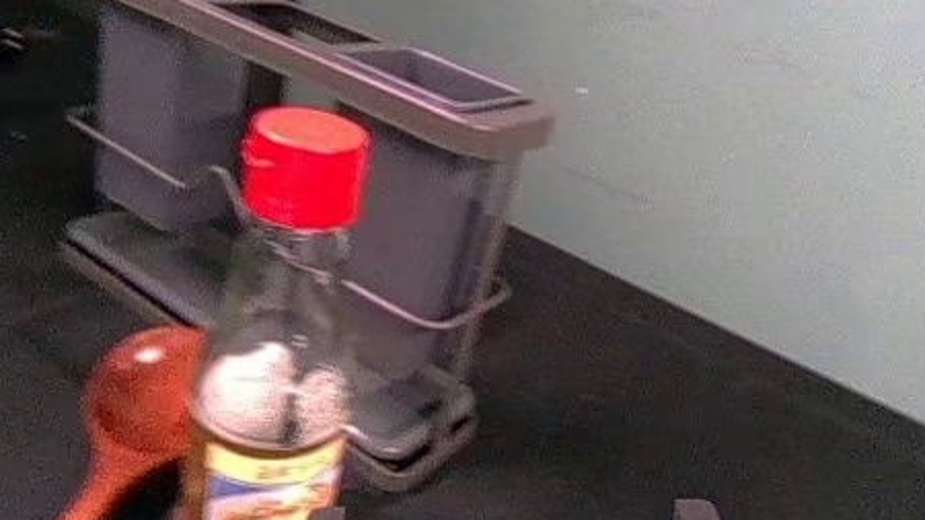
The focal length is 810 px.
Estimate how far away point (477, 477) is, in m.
0.356
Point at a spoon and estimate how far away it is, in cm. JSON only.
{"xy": [134, 399], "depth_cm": 32.9}
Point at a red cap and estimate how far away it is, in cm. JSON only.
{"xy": [303, 157], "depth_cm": 19.1}
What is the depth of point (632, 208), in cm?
88.1
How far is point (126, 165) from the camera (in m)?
0.397
